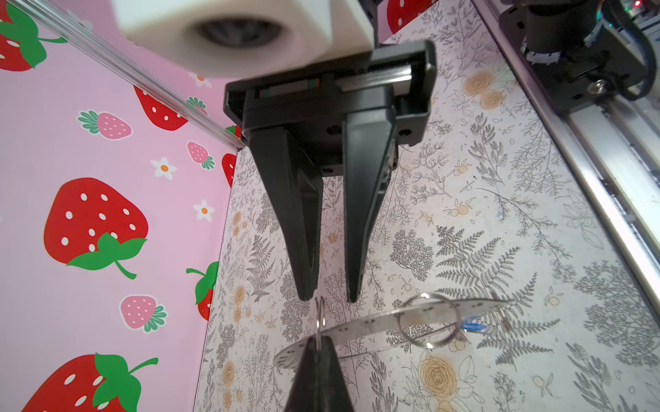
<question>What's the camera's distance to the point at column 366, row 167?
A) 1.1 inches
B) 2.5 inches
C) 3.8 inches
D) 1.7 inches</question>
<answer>C) 3.8 inches</answer>
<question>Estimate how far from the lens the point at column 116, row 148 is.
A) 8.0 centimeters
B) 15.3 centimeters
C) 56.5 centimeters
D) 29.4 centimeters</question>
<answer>C) 56.5 centimeters</answer>
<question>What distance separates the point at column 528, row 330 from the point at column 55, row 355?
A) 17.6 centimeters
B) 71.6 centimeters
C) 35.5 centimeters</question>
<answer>B) 71.6 centimeters</answer>
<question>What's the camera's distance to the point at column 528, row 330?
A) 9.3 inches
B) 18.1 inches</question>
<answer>A) 9.3 inches</answer>
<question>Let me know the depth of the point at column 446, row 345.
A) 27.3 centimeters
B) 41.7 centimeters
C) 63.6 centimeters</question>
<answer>A) 27.3 centimeters</answer>
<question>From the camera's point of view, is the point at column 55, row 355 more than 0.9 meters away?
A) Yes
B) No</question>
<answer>B) No</answer>
